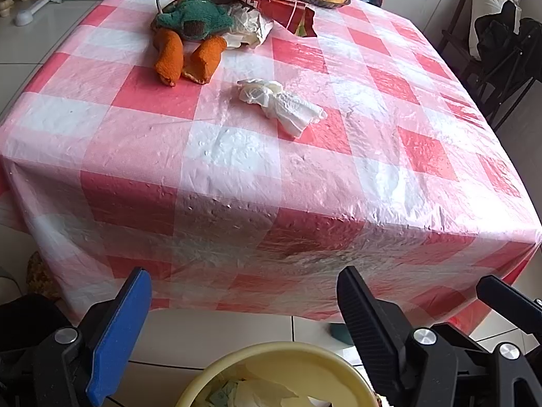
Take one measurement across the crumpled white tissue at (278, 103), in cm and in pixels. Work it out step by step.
Actual span ≈ 2.2 cm
Endpoints: (270, 118), (286, 91)
Span in the image = √((286 - 270)² + (118 - 91)²) = 31 px
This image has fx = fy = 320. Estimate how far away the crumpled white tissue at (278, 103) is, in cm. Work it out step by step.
Distance = focal length · actual span / span in the image = 320 · 2.2 / 31 = 22.7 cm
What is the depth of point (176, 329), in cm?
50.5
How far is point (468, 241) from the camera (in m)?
0.205
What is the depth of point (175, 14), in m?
0.238
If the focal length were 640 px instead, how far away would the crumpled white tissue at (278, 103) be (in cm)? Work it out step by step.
Distance = focal length · actual span / span in the image = 640 · 2.2 / 31 = 45.4 cm
